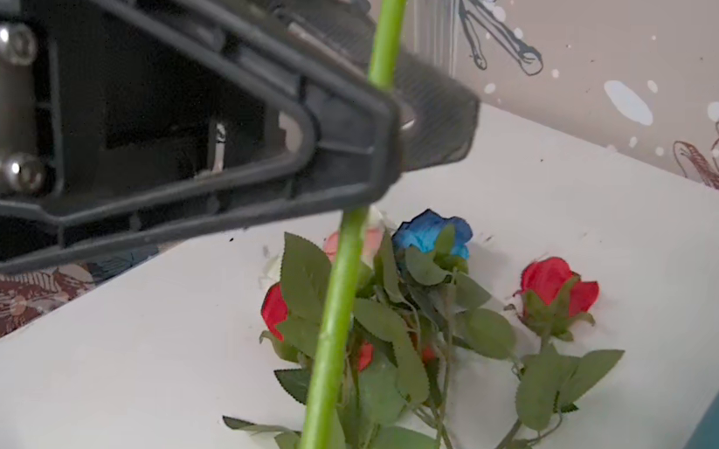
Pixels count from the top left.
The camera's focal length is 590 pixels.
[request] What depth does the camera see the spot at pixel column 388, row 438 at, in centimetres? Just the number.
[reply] 42.6
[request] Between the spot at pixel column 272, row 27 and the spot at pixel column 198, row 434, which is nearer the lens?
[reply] spot at pixel column 272, row 27
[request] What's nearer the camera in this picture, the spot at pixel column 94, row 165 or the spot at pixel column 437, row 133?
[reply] spot at pixel column 94, row 165
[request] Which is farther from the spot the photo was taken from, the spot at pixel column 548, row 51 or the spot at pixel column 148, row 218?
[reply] spot at pixel column 548, row 51
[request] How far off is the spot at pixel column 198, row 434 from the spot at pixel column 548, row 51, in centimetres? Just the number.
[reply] 59.1
